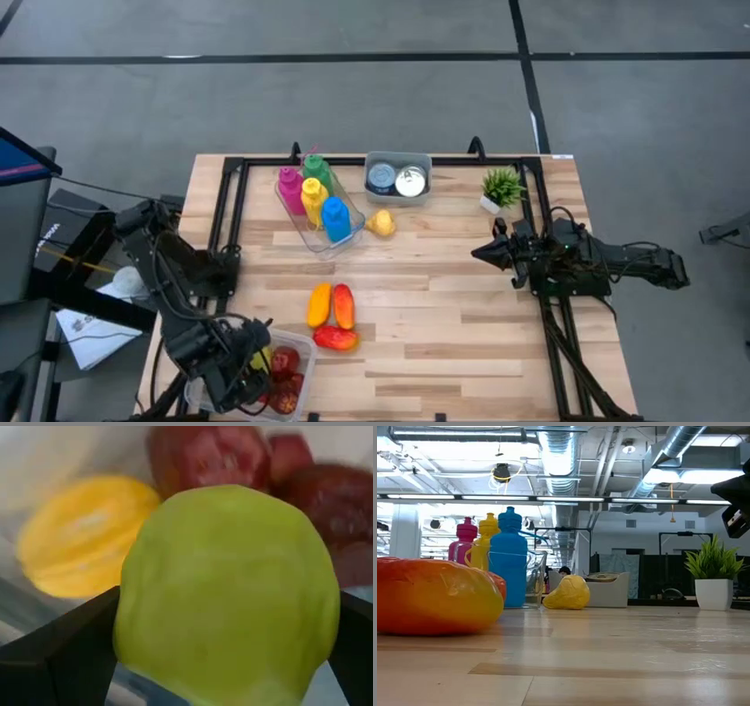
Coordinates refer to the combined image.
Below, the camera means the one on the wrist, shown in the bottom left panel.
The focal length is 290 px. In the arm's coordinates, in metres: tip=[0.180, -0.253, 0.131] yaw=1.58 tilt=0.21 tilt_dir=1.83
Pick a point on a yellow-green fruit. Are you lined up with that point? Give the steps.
Yellow-green fruit: at (226, 594)
Where the gripper would land: (222, 598)
Error right in the picture ≈ -0.008 m
Error up in the picture ≈ 0.016 m
Picture right, in the arm's axes = (cos(yaw), sin(yaw)) = (cos(1.58), sin(1.58)) = (-0.009, 1.000)
Picture up, in the arm's axes = (-sin(yaw), cos(yaw)) = (-1.000, -0.009)
Move = error right × picture right + error up × picture up = -0.008 × (-0.009, 1.000) + 0.016 × (-1.000, -0.009) = (-0.016, -0.008) m
Goal = tip + move = (0.180, -0.253) + (-0.016, -0.008) = (0.164, -0.261) m
Distance to move = √((-0.016)² + (-0.008)²) = 0.018 m
Lined up (within 0.02 m)? 0.018 < 0.02, so yes
